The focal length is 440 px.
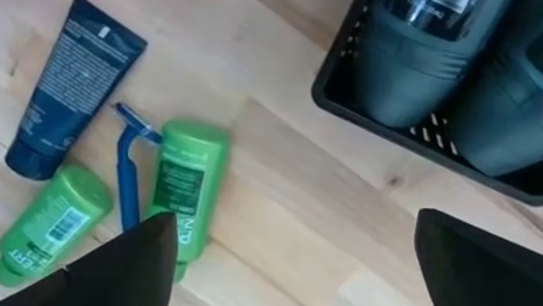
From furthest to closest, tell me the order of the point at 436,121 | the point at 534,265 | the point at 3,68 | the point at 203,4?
the point at 3,68 → the point at 203,4 → the point at 436,121 → the point at 534,265

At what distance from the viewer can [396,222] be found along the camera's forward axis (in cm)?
25.9

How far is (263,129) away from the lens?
25.1 cm

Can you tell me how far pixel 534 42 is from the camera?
0.160 metres

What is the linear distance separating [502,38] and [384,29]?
0.048 meters

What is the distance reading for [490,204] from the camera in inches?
9.74

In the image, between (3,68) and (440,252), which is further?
(3,68)

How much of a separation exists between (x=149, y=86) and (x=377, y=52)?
5.36 inches

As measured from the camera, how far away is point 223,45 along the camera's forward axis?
23.9 cm

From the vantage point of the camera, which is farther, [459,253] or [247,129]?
[247,129]

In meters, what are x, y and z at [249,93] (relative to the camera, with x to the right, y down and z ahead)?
(-0.012, -0.033, 0.245)

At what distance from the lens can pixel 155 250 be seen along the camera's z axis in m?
0.088

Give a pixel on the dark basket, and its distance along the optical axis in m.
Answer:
(338,89), 0.188 m

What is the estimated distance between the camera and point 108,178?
0.274 metres

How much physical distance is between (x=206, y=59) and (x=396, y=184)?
12.7 centimetres

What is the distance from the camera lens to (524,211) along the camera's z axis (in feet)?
0.807

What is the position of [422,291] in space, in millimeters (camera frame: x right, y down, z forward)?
(92, 85, 271)

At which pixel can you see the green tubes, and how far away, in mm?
(188, 182), 239 mm

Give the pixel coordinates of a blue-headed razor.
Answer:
(129,162)

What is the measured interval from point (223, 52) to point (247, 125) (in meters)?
0.042
